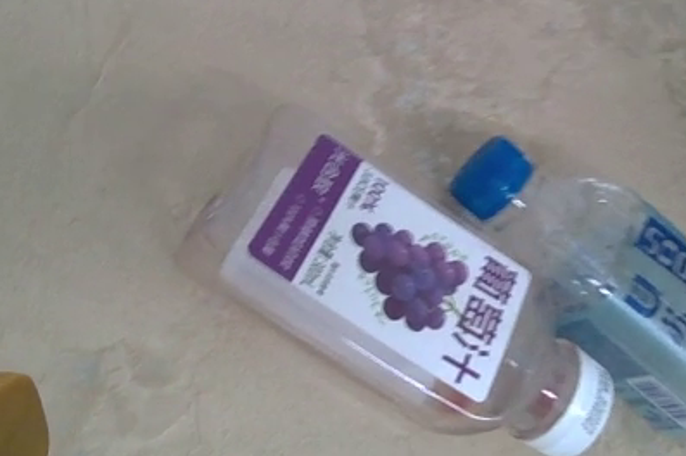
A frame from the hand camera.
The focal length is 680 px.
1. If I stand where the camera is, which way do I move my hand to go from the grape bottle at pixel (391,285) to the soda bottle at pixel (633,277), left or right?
right
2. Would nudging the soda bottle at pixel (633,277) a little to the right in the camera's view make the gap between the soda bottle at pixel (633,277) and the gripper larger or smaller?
larger
